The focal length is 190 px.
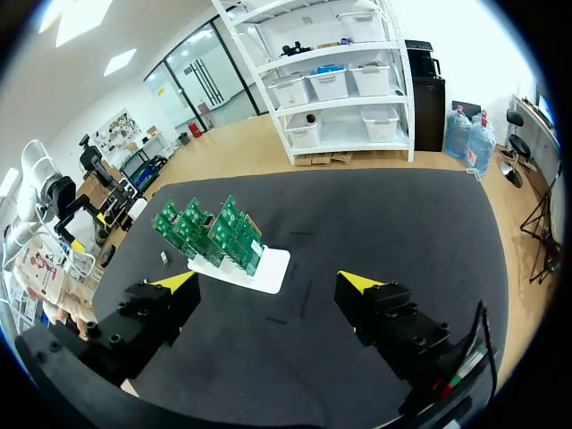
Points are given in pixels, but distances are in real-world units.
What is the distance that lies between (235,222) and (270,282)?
11.9cm

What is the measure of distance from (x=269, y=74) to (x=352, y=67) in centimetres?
92.4

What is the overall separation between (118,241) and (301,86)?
3.155 m

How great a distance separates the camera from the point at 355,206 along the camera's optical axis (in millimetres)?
331

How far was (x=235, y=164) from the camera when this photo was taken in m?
2.248

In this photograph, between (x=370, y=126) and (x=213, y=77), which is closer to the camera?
(x=370, y=126)

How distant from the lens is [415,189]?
0.295 metres

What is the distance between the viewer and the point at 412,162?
1.249 meters

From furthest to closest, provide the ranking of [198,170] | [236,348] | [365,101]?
[198,170] > [365,101] > [236,348]

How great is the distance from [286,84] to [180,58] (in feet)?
10.984

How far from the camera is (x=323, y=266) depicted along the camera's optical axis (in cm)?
28.0

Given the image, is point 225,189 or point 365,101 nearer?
point 225,189

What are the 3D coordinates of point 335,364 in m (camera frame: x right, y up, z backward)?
(0.080, -0.201, -0.170)

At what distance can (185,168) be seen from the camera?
288.7 centimetres

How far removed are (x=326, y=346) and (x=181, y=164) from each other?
3590 mm

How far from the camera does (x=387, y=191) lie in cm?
32.1

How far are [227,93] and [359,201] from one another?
149.96 inches

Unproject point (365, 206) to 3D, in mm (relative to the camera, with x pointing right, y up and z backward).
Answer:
(170, 2, -322)

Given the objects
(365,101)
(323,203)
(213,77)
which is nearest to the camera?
(323,203)

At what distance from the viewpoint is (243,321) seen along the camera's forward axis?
26.0 centimetres

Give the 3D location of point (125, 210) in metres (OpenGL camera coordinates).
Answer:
(-2.389, -0.040, -2.356)

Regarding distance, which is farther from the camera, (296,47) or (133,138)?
(133,138)

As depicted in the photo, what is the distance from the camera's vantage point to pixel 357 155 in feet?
5.031
